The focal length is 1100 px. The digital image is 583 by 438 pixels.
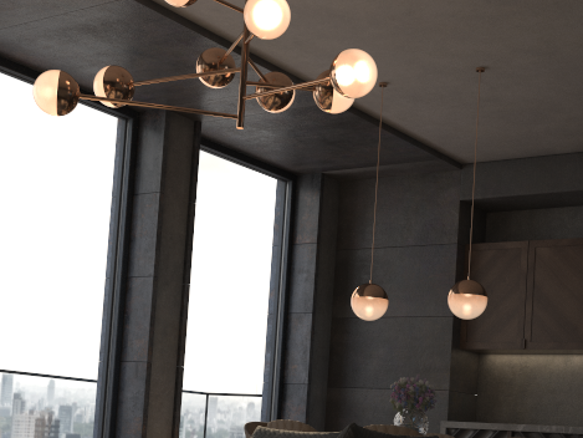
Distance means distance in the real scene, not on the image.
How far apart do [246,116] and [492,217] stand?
2490 millimetres

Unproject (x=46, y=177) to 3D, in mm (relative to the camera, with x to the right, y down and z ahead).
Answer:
(-1611, -261, 7436)

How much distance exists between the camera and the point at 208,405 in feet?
28.0

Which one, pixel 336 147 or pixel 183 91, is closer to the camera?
pixel 183 91

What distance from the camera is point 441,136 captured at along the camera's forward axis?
8.32 metres

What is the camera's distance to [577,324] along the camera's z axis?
27.2 ft

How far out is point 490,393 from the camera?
29.5ft

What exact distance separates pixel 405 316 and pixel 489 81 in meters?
2.61

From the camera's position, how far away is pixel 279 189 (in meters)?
9.47

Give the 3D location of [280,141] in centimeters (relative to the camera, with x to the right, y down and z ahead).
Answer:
(-8, -59, 861)

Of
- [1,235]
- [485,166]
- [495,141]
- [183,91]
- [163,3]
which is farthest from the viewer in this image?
[485,166]

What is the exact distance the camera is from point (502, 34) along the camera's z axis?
6.29 metres

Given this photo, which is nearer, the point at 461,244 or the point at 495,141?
the point at 495,141

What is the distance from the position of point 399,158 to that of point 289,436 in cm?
416

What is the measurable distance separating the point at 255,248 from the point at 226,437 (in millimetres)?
1581

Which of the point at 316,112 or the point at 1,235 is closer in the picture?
the point at 1,235

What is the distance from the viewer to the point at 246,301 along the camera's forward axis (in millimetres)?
9006

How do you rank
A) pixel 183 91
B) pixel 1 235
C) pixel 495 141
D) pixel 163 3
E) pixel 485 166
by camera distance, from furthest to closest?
1. pixel 485 166
2. pixel 495 141
3. pixel 183 91
4. pixel 1 235
5. pixel 163 3

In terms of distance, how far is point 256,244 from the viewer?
30.1 feet

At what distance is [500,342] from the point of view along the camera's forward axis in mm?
8639

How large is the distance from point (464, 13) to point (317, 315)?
3868mm

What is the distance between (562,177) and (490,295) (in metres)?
1.09

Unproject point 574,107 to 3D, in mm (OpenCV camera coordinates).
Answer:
(1897, -738, 7429)
